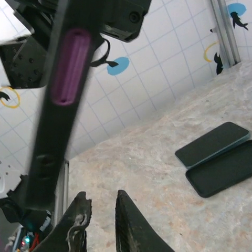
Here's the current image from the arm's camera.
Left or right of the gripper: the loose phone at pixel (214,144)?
Right!
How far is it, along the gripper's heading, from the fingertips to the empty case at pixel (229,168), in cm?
Something like 23.7cm.
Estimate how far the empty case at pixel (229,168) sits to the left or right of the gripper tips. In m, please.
0.239m right.
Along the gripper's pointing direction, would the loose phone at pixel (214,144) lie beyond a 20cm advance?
Yep
